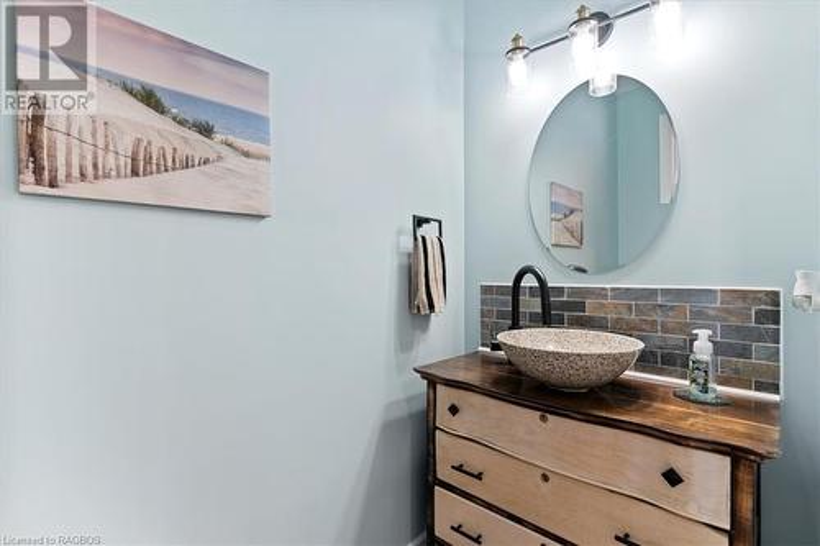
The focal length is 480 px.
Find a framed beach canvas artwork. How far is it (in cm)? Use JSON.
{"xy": [151, 127], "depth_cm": 113.6}
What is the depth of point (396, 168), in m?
1.738
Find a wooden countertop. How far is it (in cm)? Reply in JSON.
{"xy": [625, 405], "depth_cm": 125.1}
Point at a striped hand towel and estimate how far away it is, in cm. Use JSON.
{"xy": [428, 276], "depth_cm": 172.1}
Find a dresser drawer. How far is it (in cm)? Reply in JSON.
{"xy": [597, 455], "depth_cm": 119.7}
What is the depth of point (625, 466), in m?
1.153
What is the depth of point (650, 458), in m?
1.117
